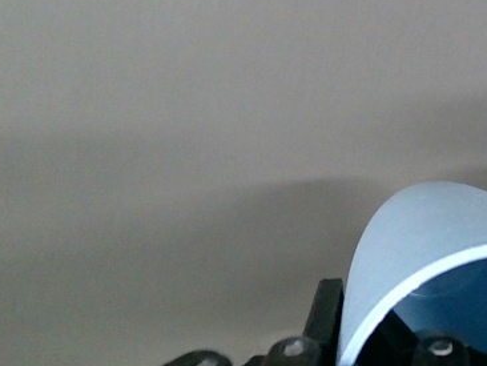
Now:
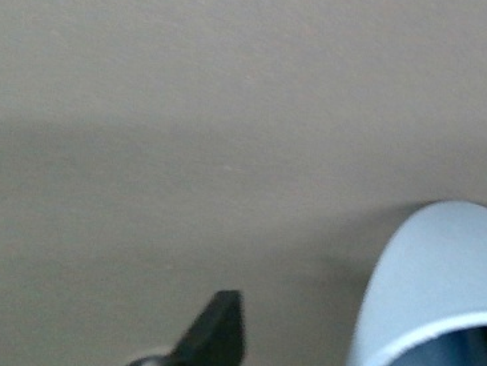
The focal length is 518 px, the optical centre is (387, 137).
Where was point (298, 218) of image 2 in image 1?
[239, 264]
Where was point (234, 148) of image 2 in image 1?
[181, 218]
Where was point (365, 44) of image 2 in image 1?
[270, 130]
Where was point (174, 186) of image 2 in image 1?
[138, 253]
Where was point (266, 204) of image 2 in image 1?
[213, 256]
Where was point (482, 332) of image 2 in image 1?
on the gripper
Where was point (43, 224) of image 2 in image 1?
[34, 297]
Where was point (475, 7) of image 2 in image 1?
[349, 93]
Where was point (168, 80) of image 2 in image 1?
[121, 175]
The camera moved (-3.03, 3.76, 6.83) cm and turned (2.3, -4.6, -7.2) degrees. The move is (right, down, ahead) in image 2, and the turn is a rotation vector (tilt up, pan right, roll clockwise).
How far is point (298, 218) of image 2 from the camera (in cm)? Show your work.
Match in image 1: (239, 264)
Lens distortion: small
Corrected for the turn = (239, 264) rotated by (-2.3, 4.6, 7.2) degrees = (266, 267)
Disparity in y = 267 − 218 = 49 px
Pixels from centre = 267 − 137 = 130 px
Depth = (focal length × move down − pixels from centre × move ahead) / disparity = (518 × 3.76 − 130 × 6.83) / 49 = (1947.68 − 887.9) / 49 = 1059.78 / 49 = 21.6 cm
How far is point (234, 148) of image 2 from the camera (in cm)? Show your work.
Match in image 1: (181, 218)
Lens distortion: small
Corrected for the turn = (181, 218) rotated by (-2.3, 4.6, 7.2) degrees = (217, 213)
Disparity in y = 213 − 148 = 65 px
Pixels from centre = 213 − 137 = 76 px
Depth = (focal length × move down − pixels from centre × move ahead) / disparity = (518 × 3.76 − 76 × 6.83) / 65 = (1947.68 − 519.08) / 65 = 1428.6 / 65 = 22.0 cm
